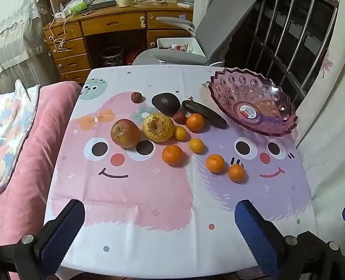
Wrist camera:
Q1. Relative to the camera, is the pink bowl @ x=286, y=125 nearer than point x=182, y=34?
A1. yes

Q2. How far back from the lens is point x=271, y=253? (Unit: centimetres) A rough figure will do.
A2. The depth is 6 centimetres.

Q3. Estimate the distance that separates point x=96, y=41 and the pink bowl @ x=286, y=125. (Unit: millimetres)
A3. Around 1603 millimetres.

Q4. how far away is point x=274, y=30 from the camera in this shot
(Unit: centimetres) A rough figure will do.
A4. Depth: 63 centimetres.

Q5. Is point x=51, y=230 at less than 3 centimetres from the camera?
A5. no

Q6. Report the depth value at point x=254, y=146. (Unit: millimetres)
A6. It's roughly 441 millimetres from the lens.

